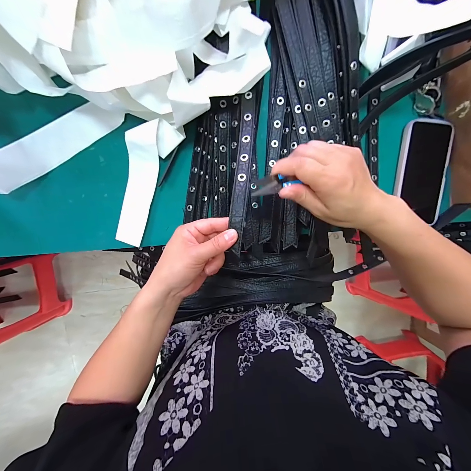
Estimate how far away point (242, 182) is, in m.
0.252
